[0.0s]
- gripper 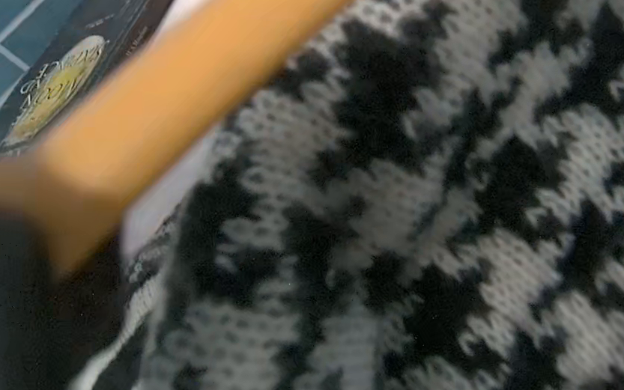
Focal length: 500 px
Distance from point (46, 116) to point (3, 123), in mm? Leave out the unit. 77
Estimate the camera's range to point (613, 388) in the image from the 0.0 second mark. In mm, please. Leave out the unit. 84
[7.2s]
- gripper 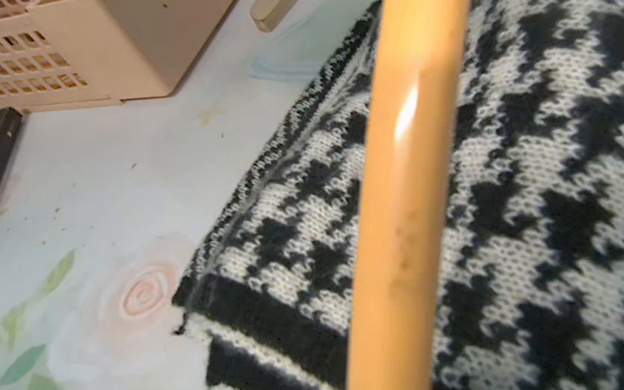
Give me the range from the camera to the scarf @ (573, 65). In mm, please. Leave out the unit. 134
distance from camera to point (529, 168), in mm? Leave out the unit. 126
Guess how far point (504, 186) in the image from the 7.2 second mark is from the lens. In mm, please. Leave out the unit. 127
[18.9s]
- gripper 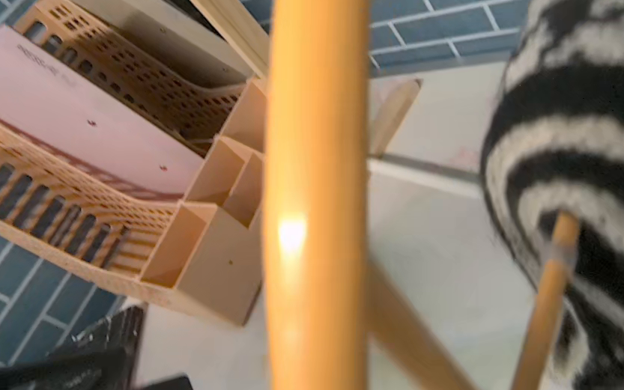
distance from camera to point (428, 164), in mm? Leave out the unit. 505
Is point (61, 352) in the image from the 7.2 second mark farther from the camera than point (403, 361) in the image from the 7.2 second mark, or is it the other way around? point (61, 352) in the image from the 7.2 second mark
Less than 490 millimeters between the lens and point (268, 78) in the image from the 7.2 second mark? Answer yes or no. yes
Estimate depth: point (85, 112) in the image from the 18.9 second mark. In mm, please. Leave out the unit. 522
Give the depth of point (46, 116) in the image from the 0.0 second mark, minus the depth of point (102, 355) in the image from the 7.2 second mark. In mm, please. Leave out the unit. 122
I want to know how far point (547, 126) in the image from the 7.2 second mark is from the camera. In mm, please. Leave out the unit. 129
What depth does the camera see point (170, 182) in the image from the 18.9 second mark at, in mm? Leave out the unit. 623
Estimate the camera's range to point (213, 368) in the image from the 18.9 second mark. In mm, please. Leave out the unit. 544
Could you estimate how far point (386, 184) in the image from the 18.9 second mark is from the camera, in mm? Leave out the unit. 524
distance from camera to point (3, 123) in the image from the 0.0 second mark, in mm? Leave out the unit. 460
